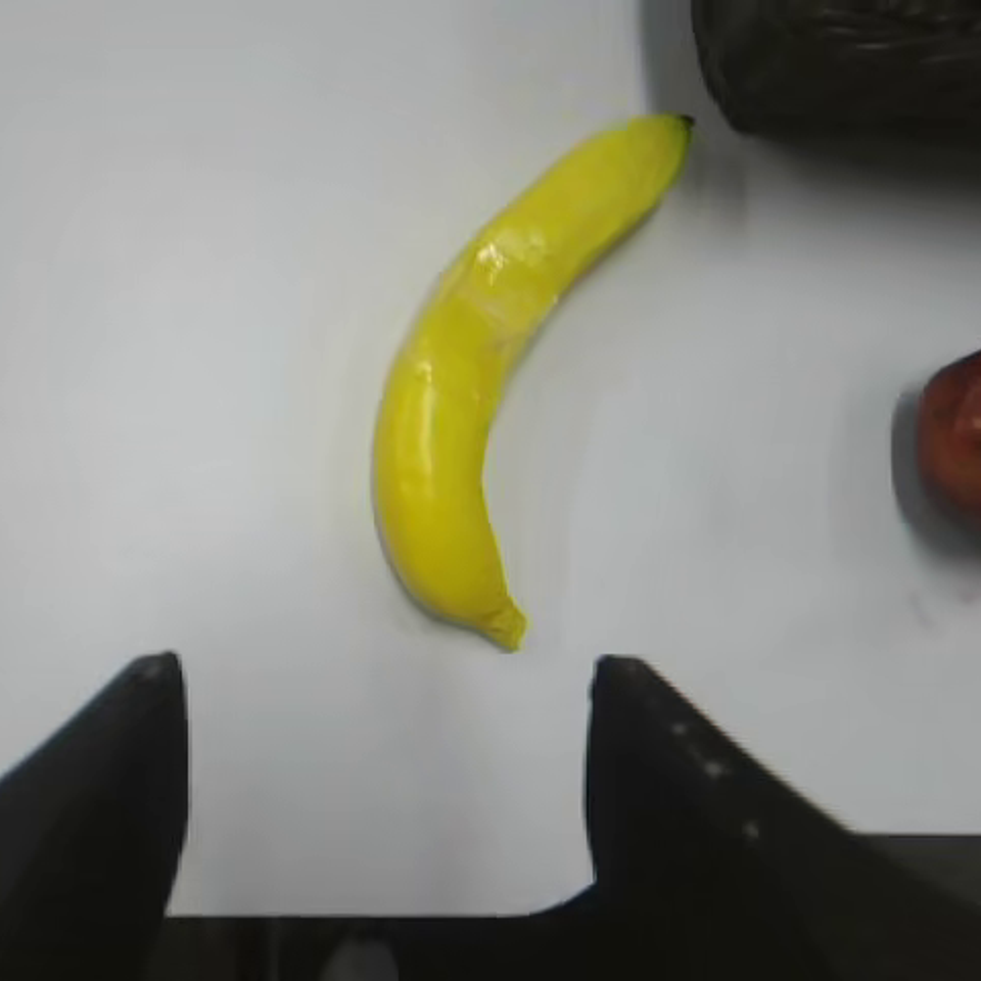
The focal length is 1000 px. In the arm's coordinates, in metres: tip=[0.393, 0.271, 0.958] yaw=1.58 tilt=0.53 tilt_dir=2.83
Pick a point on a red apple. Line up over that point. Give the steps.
Red apple: at (969, 434)
Spot straight below the gripper: (268, 652)
Gap right in the picture ≈ 0.203 m
Gap up in the picture ≈ 0.066 m
Picture right, in the arm's axes = (cos(yaw), sin(yaw)) = (cos(1.58), sin(1.58)) = (-0.009, 1.000)
Picture up, in the arm's axes = (-sin(yaw), cos(yaw)) = (-1.000, -0.009)
Move = gap right * picture right + gap up * picture up = 0.203 * (-0.009, 1.000) + 0.066 * (-1.000, -0.009) = (-0.068, 0.202) m
New position = tip + move = (0.393, 0.271) + (-0.068, 0.202) = (0.325, 0.473) m
Length of the move = sqrt((-0.068)^2 + 0.202^2) = 0.213 m
Lined up to begin with (within 0.02 m)? 0.213 >= 0.02, so no
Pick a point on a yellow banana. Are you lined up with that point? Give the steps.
Yellow banana: at (499, 368)
Spot straight below the gripper: (268, 652)
Gap right in the picture ≈ 0.063 m
Gap up in the picture ≈ 0.082 m
Picture right, in the arm's axes = (cos(yaw), sin(yaw)) = (cos(1.58), sin(1.58)) = (-0.009, 1.000)
Picture up, in the arm's axes = (-sin(yaw), cos(yaw)) = (-1.000, -0.009)
Move = gap right * picture right + gap up * picture up = 0.063 * (-0.009, 1.000) + 0.082 * (-1.000, -0.009) = (-0.083, 0.062) m
New position = tip + move = (0.393, 0.271) + (-0.083, 0.062) = (0.310, 0.333) m
Length of the move = sqrt((-0.083)^2 + 0.062^2) = 0.104 m
Lined up (within 0.02 m)? 0.104 >= 0.02, so no
